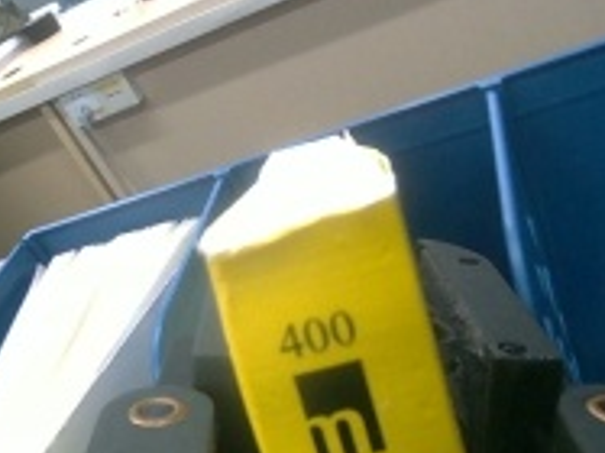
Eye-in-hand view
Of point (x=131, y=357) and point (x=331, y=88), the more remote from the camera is point (x=331, y=88).
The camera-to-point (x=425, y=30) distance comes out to 1.384 m.
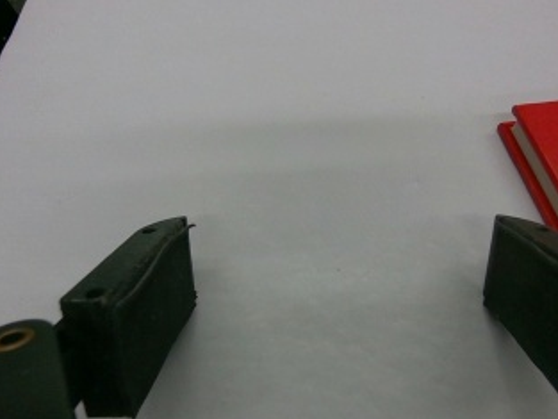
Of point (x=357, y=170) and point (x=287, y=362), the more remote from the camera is point (x=357, y=170).
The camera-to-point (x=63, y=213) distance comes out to 0.120 m.
